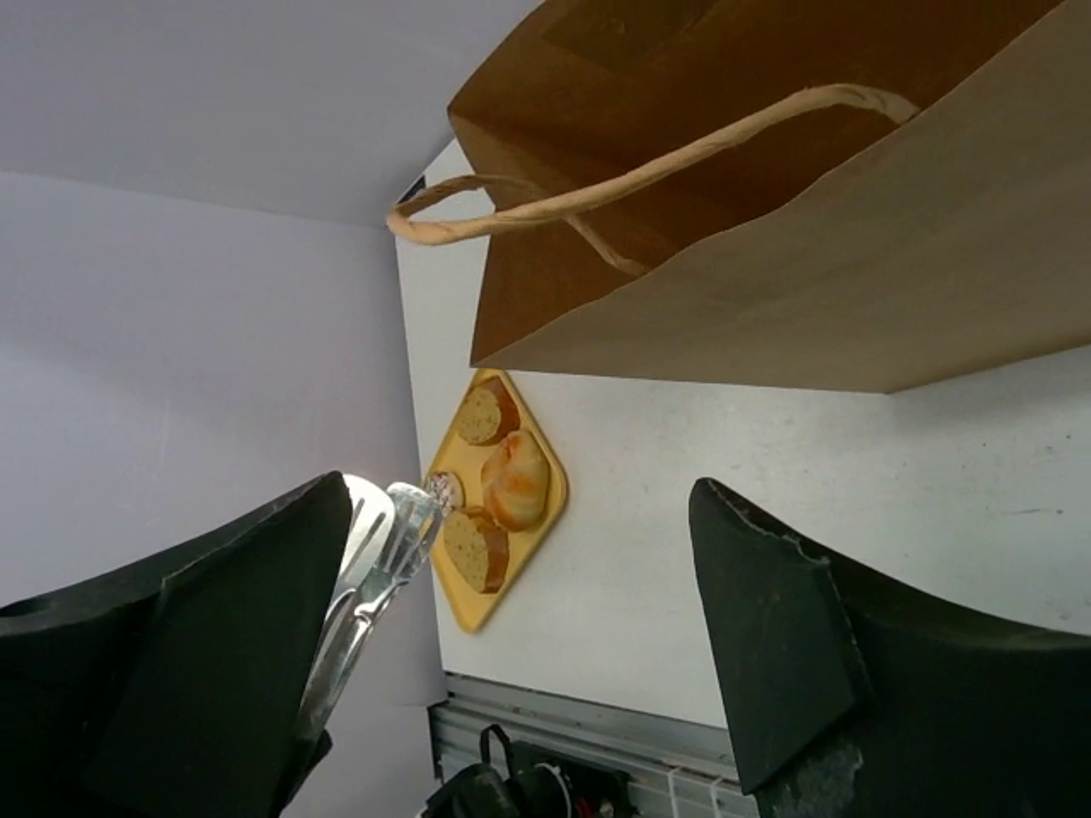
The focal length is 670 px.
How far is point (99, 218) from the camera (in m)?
0.843
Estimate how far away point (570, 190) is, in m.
0.283
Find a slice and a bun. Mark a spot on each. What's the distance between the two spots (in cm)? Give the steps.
Slice: at (486, 418), depth ≈ 78.9 cm
Bun: at (517, 469), depth ≈ 71.5 cm
Offset across the image ≈ 6.7 cm
Depth offset = 78.9 − 71.5 = 7.4 cm
Total distance = √(offset across the image² + depth offset²) = √(6.7² + 7.4²) = 10.0 cm
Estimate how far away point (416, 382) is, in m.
0.988
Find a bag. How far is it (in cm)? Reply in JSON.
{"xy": [849, 251], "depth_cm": 18.6}
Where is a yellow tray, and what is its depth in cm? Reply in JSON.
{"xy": [461, 459], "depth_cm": 87.3}
